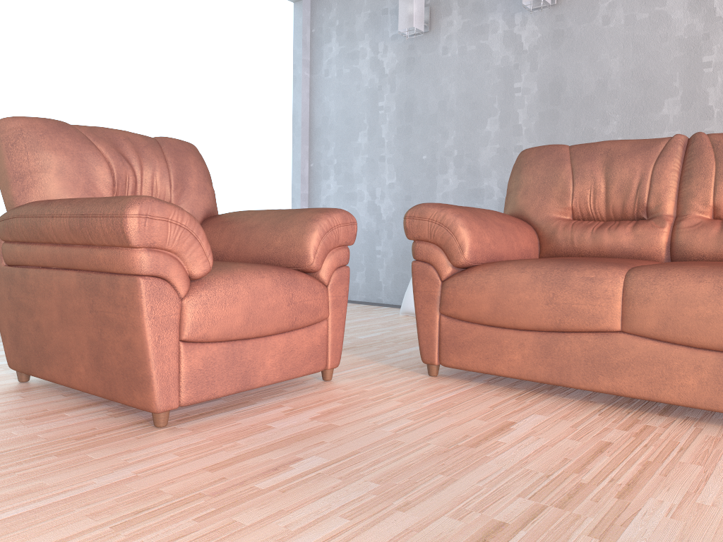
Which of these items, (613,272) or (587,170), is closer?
(613,272)

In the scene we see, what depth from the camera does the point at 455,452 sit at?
1548 millimetres

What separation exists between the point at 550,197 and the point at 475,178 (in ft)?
4.59

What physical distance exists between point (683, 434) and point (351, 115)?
355 centimetres

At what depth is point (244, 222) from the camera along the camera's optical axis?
2.36m

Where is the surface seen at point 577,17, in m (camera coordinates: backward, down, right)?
(-3.67, -1.49, 1.26)

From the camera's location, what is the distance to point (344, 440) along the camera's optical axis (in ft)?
5.33

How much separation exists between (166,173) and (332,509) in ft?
5.23

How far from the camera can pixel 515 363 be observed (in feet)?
6.97

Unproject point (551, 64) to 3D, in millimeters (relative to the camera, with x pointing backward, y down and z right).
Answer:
(-3775, -1245, 1147)

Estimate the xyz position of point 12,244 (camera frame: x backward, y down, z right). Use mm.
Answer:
(-1967, -83, -1097)

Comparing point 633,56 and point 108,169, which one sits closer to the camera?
point 108,169

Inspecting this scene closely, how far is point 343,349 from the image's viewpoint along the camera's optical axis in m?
2.87

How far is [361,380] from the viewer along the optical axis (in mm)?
2288

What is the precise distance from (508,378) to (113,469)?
1459mm

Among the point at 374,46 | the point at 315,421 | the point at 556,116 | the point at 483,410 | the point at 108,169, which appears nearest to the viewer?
the point at 315,421

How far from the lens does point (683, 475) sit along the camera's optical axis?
1421mm

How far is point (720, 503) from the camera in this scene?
4.17ft

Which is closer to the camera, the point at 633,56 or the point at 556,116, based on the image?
the point at 633,56

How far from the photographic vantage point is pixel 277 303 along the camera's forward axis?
1958 millimetres

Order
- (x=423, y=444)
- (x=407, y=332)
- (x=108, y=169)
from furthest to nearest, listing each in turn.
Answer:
(x=407, y=332), (x=108, y=169), (x=423, y=444)

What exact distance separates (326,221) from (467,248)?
509mm

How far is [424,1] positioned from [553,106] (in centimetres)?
123
